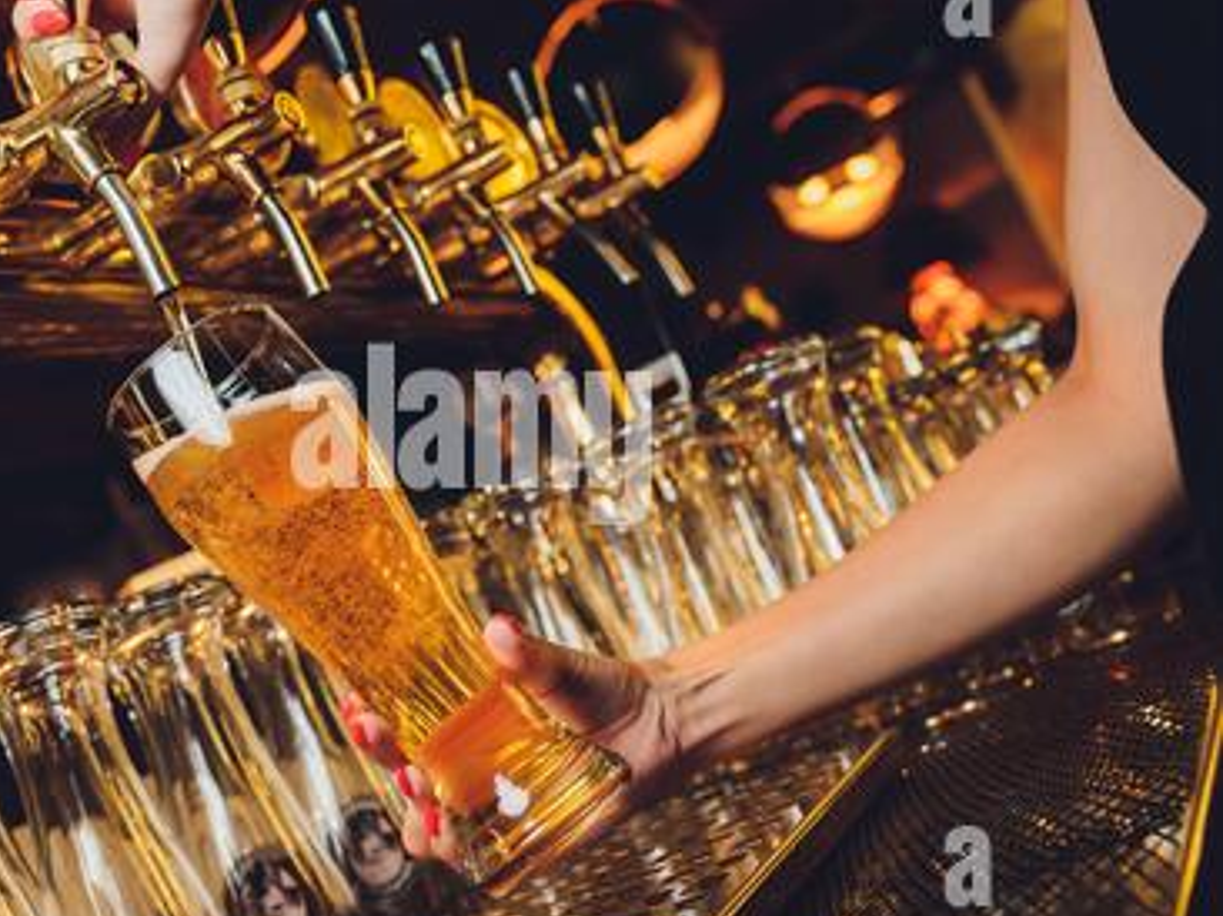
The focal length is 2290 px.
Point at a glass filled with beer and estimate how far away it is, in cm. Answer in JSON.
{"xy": [352, 573], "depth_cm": 73.2}
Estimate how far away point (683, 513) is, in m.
1.09
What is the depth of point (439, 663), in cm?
75.0
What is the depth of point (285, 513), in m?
0.72
